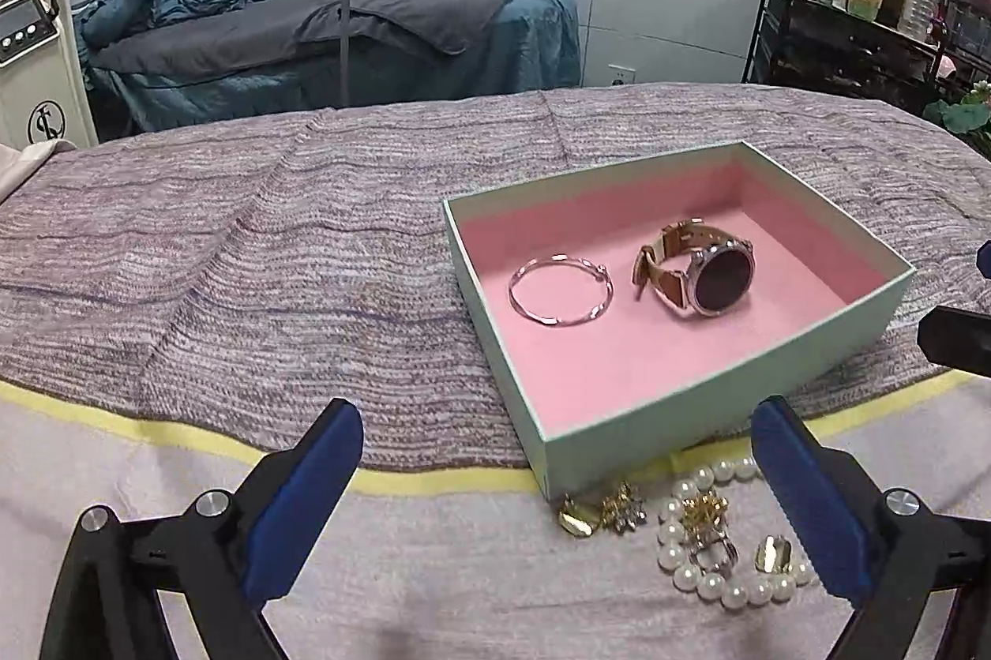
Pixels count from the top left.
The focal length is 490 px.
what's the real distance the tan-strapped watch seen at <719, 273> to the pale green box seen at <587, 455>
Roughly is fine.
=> 5 in
